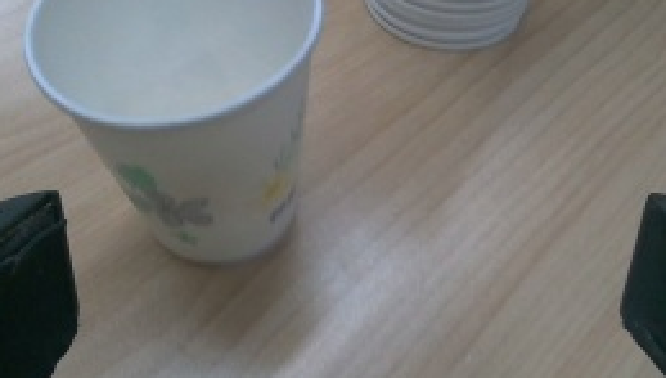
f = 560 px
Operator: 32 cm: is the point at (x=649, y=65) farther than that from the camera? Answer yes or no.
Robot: no
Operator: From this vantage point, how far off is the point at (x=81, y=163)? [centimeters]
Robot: 20.6
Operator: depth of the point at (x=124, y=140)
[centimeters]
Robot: 12.3
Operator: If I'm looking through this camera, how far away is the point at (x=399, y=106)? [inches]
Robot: 8.9
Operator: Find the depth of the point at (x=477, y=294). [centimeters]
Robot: 17.8
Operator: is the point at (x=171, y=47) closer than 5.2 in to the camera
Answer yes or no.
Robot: no
